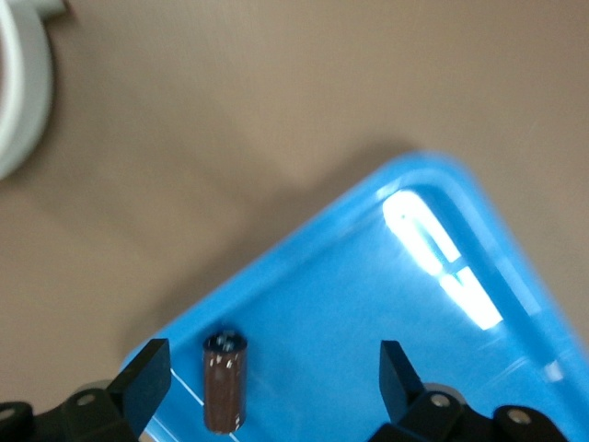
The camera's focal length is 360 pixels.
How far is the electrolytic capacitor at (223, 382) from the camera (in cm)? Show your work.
Actual size ~ 2.6 cm
Edge pixels: (203, 382), (245, 382)
Size in pixels = 245 - 203 = 42 px
Depth = focal length * actual size / size in pixels = 360 * 2.6 / 42 = 22.3 cm
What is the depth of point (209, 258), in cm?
24.1
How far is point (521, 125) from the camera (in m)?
0.22
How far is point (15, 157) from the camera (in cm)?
21.7
